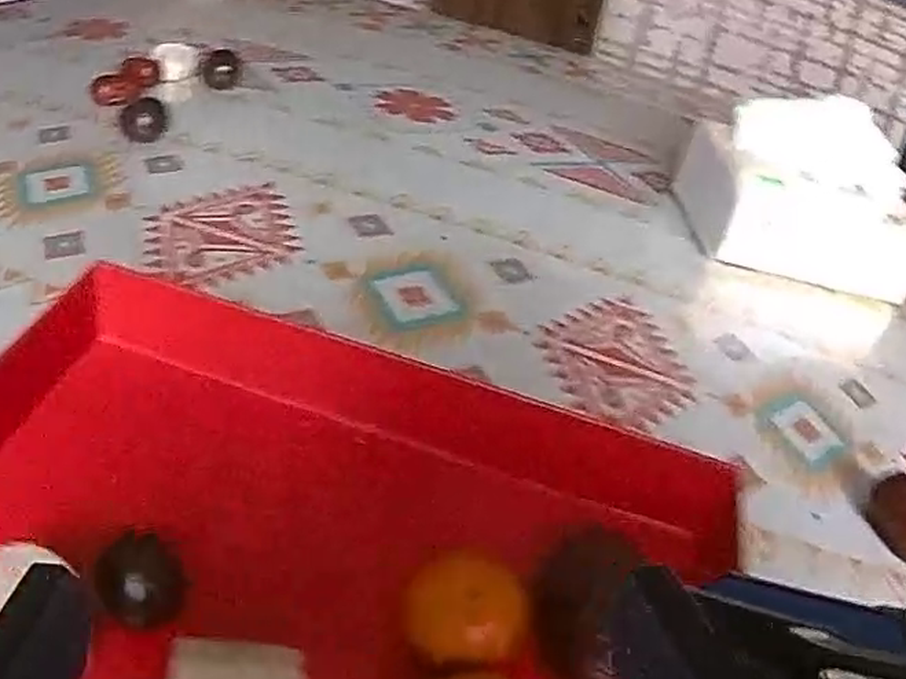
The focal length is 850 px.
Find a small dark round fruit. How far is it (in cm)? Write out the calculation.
Position in the image: (139, 579)
Edges: (106, 548), (175, 617)
Apparent size = √((175 − 106)² + (617 − 548)²) = 98 px
Physical size ≈ 2.5 cm
Distance from the camera = focal length × physical size ÷ apparent size = 850 × 2.5 ÷ 98 = 21.7 cm
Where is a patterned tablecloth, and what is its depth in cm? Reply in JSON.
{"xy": [219, 194], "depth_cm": 40.3}
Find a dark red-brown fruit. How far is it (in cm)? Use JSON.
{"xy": [579, 606], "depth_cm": 21.6}
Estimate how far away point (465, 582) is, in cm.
21.2
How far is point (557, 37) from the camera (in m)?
0.881
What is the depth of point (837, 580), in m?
0.264
